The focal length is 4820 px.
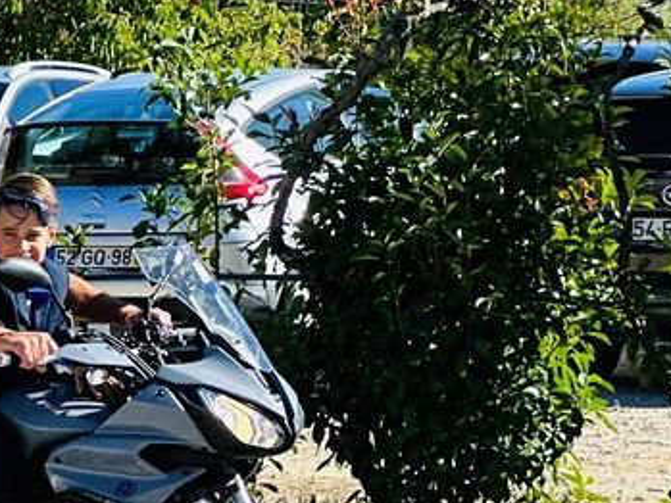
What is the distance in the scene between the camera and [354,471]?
1740cm

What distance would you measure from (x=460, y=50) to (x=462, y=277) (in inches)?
37.4

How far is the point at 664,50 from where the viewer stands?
17.0 metres

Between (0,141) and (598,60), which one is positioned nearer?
(598,60)

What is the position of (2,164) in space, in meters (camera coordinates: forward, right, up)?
(28.47, -1.97, 0.52)

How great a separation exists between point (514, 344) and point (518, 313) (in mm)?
108

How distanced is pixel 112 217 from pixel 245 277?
8.19 m

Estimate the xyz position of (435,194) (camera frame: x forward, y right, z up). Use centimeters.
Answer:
(1688, 35, 20)

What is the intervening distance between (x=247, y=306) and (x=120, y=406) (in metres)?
6.02

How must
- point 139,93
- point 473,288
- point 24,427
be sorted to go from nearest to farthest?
point 24,427 → point 473,288 → point 139,93

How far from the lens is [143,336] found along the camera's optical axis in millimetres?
12506

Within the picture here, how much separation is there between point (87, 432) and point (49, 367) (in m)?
0.20

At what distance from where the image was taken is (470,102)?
17018 millimetres

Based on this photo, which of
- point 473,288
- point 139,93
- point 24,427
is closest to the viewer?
point 24,427

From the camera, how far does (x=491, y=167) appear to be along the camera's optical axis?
16.9 m

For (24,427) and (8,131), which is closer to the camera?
(24,427)

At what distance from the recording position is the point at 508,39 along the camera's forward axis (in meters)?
17.0

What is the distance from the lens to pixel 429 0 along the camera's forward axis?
1736 centimetres

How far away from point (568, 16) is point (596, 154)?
53cm

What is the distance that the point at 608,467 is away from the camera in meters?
21.7

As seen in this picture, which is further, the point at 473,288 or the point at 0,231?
the point at 473,288

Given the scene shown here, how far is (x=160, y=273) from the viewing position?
12.4 meters

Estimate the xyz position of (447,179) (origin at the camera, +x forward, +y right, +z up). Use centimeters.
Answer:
(1689, 39, 25)
